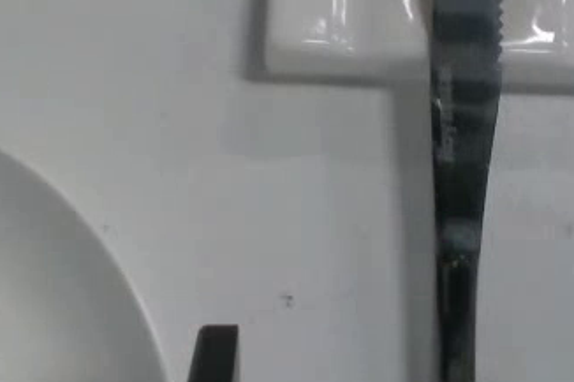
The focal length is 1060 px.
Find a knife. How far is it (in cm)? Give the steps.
Pixel: (463, 166)
Edge pixels: (432, 145), (492, 145)
Size in pixels = 492 − 432 = 60 px
Real size ≈ 1.4 cm
Distance = focal length × real size / size in pixels = 1060 × 1.4 / 60 = 24.7 cm
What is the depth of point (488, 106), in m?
0.260
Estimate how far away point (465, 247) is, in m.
0.261
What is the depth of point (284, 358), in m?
0.263
